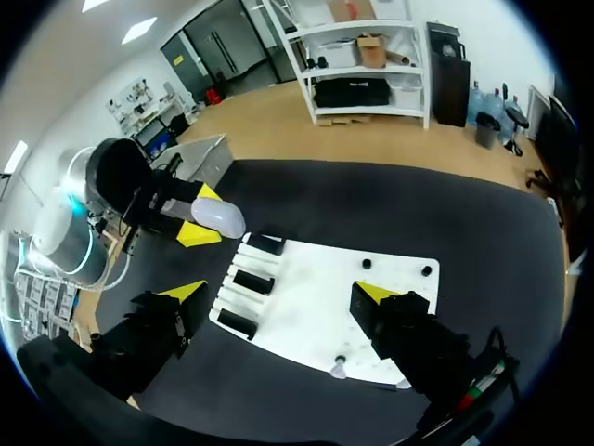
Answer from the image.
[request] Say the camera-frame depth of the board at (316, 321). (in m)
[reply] Approximately 0.211 meters.
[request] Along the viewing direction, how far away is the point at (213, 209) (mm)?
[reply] Approximately 162 millimeters.
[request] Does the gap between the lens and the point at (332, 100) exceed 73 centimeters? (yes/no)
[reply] Yes.
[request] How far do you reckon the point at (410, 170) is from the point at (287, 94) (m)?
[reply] Approximately 2.916 meters.
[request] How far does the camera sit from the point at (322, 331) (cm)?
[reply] Approximately 20.0 centimeters.
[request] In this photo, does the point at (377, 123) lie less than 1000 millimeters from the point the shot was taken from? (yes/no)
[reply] No.
